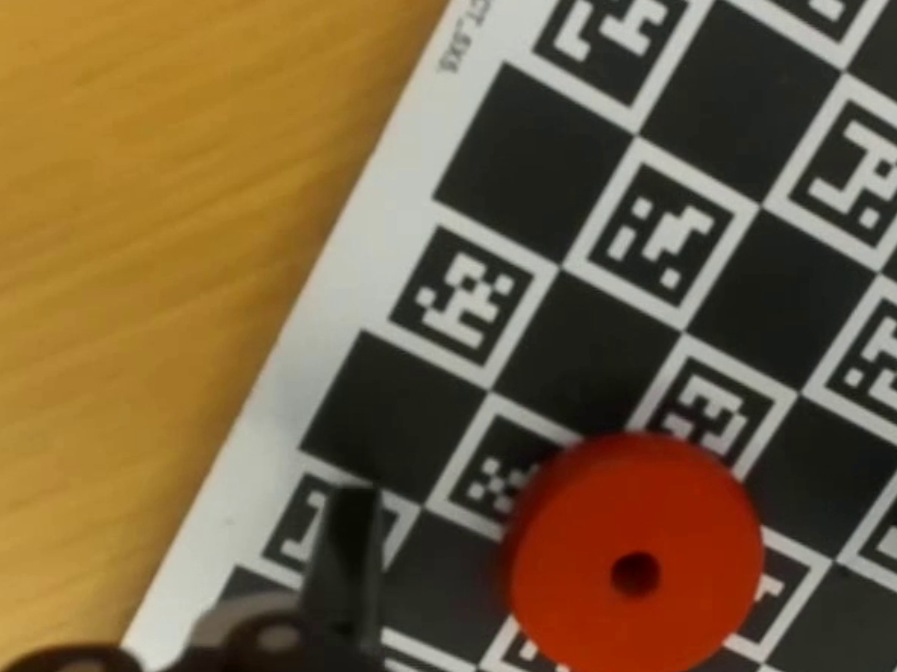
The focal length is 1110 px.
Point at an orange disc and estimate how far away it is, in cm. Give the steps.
Pixel: (634, 554)
Endpoints: (506, 551), (762, 564)
Span in the image = sqrt((762 - 506)^2 + (564 - 551)^2) = 256 px
Physical span ≈ 3.6 cm
Depth = focal length * physical span / span in the image = 1110 * 3.6 / 256 = 15.6 cm
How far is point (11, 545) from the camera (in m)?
0.162
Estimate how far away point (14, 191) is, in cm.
14.5
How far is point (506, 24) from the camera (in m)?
0.140
